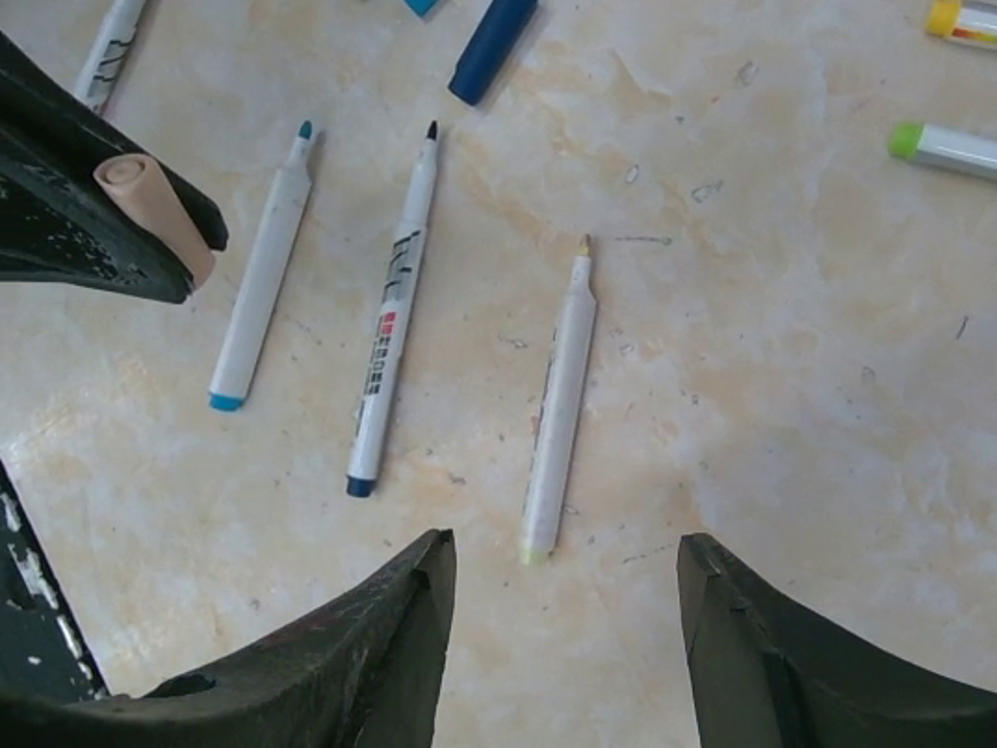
does the tool need to go right to center on the green cap at (908, 132)
(Y/N) -> Y
how far forward along the tool axis is the yellow cap at (936, 19) relative to the finger tips
Measure in millimeters. Reply in plain English. -> The yellow cap at (936, 19): 151mm.
In this wrist-cam shot, is the pen at (413, 225) on the left or the right side of the fingers? Reply in plain English. -> From what I can see, left.
Gripper needs to go left or right to reach the yellow cap at (936, 19)? Reply in plain English. -> My answer: right.
How far from the camera would you say the green cap at (908, 132) is? Measure in millimeters. Reply in plain English. -> Estimated at 215mm.
